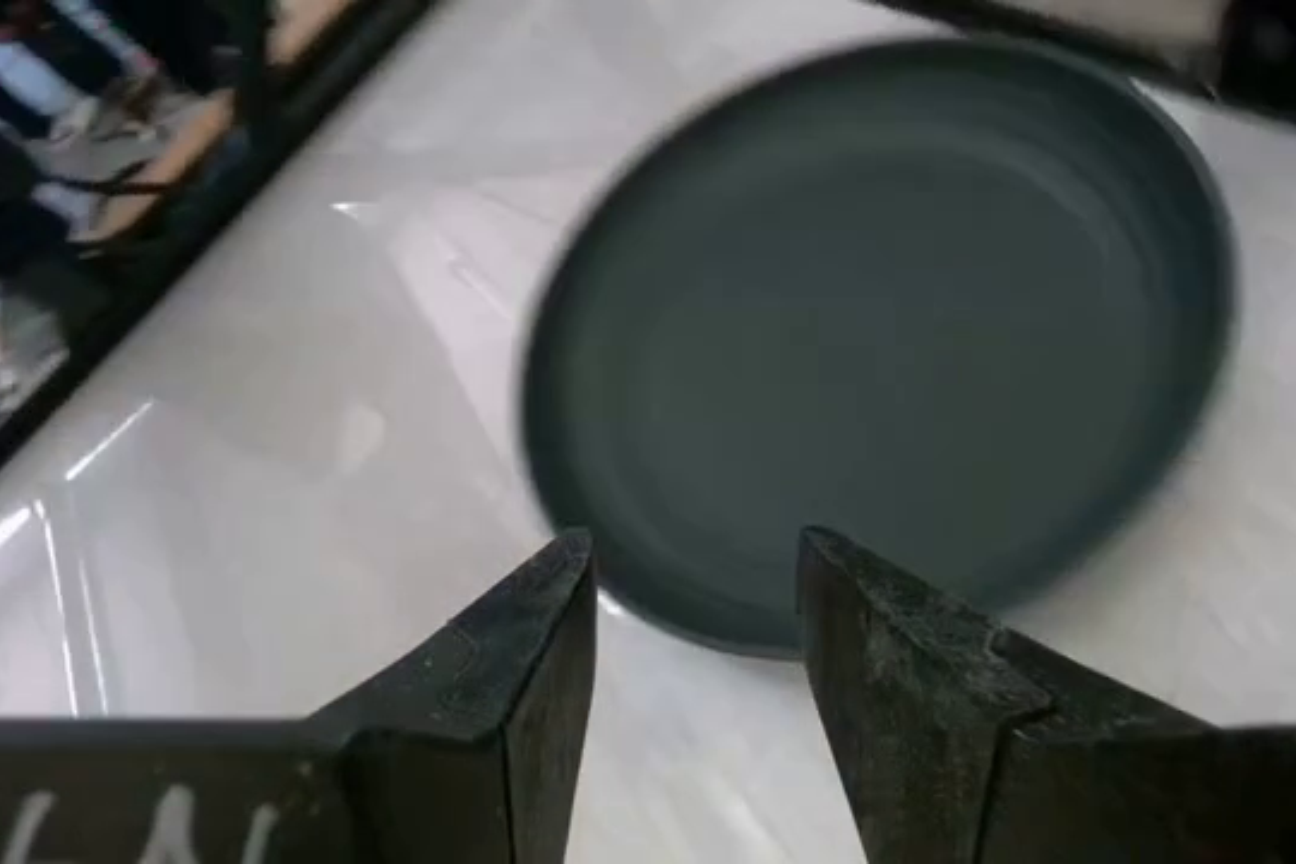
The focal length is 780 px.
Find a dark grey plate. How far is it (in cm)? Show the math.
Location: (879, 339)
Opposite edges: (527, 418), (1232, 259)
Apparent span = sqrt((1232 - 527)^2 + (418 - 259)^2) = 723 px
Real span ≈ 19.8 cm
Distance from the camera = focal length * real span / apparent span = 780 * 19.8 / 723 = 21.4 cm
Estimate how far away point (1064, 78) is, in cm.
22.5
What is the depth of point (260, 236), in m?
0.44
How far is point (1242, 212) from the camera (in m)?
0.21
